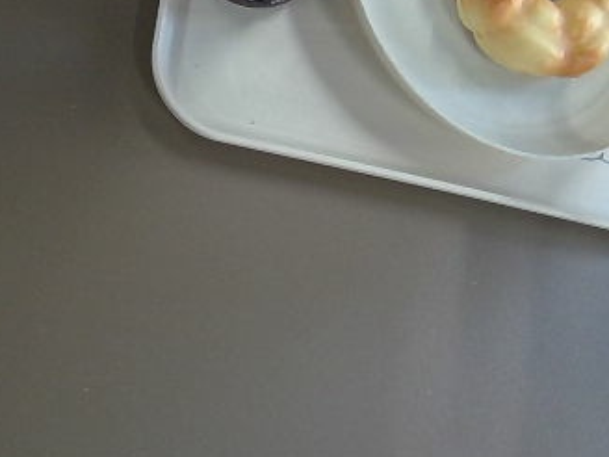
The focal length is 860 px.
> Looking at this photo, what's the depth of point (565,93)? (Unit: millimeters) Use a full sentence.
The z-distance from the camera to point (565,93) is 445 millimeters.
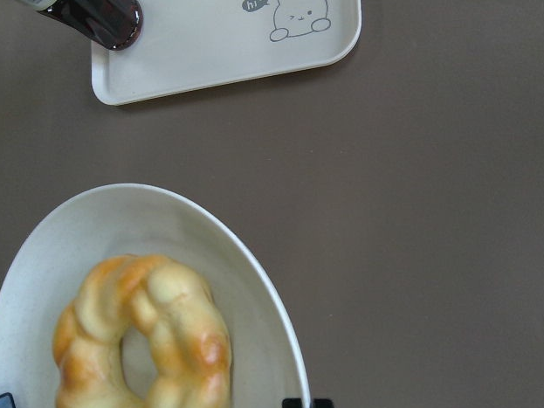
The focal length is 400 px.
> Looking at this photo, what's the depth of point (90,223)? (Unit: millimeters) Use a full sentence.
The z-distance from the camera to point (90,223) is 216 millimeters.
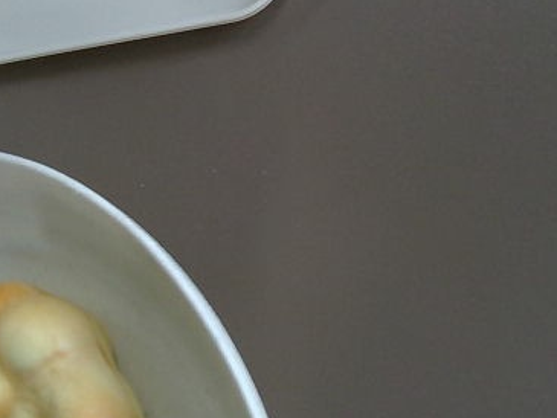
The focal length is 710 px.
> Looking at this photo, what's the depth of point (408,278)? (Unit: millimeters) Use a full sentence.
The z-distance from the camera to point (408,278) is 332 millimeters.
